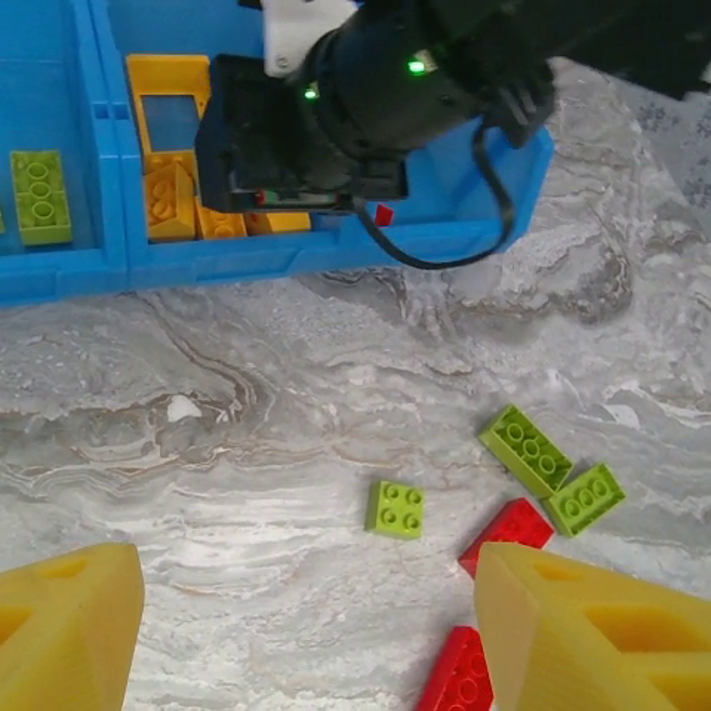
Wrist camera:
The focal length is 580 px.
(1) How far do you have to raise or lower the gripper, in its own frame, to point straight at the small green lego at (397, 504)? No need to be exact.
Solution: 7 inches down
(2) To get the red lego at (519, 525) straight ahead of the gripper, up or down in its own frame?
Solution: down
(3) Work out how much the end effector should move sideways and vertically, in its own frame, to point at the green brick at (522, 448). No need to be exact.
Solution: 6 inches to the right, then 7 inches down
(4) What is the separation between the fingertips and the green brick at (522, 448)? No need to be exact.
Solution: 14 inches
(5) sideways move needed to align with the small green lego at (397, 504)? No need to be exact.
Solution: 2 inches to the right
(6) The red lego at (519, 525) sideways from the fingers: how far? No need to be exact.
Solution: 6 inches to the right
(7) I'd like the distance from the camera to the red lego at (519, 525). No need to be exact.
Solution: 15 inches
